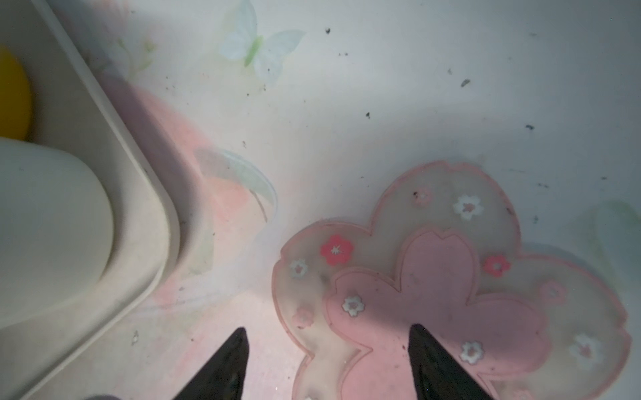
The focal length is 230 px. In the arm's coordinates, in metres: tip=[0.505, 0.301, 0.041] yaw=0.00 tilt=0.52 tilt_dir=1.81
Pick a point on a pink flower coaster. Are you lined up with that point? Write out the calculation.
Pink flower coaster: at (433, 277)
Going straight down, the gripper lands at: (330, 311)
Error right in the image ≈ 0.051 m
Error up in the image ≈ 0.019 m
Image right, in the arm's axes = (cos(yaw), sin(yaw)) = (cos(0.00), sin(0.00)) = (1.000, 0.000)
Image up, in the arm's axes = (-sin(yaw), cos(yaw)) = (0.000, 1.000)
Move = error right * image right + error up * image up = 0.051 * (1.000, 0.000) + 0.019 * (0.000, 1.000) = (0.051, 0.019) m
Target = tip + move = (0.505, 0.301) + (0.051, 0.019) = (0.556, 0.320) m
Length of the move = sqrt(0.051^2 + 0.019^2) = 0.054 m
Lined up (within 0.02 m)? 0.054 >= 0.02, so no
